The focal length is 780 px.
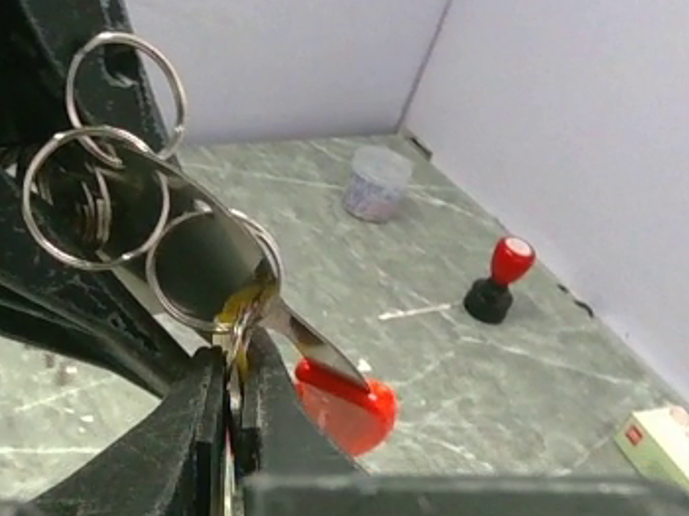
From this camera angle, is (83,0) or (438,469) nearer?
(83,0)

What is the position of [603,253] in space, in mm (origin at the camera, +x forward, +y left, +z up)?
(785, -253, 4)

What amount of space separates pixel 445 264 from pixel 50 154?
653 millimetres

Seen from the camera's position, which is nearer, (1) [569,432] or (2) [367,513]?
(2) [367,513]

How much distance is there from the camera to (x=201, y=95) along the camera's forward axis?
0.80 meters

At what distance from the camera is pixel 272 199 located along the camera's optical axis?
76.3 cm

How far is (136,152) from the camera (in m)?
0.12

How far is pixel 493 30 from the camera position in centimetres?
85.6

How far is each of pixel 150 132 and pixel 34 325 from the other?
0.06 m

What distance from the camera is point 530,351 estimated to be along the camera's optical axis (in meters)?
0.70

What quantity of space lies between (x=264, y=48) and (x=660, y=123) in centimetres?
38.6

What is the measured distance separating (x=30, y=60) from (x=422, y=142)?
87.1cm

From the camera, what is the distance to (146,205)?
0.419 ft

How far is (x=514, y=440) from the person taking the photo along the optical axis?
603 mm

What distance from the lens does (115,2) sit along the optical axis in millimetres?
126

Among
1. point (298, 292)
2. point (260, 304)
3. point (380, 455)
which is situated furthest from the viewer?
point (298, 292)

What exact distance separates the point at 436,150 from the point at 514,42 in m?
0.17

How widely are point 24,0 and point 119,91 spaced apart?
0.95 inches

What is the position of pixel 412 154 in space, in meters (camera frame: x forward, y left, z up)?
(0.942, -0.080, 0.123)

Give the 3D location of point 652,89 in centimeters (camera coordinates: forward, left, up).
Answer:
(72.0, -27.4, 15.0)

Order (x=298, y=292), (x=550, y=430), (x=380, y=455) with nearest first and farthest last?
1. (x=380, y=455)
2. (x=550, y=430)
3. (x=298, y=292)

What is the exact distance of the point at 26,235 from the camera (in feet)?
0.41
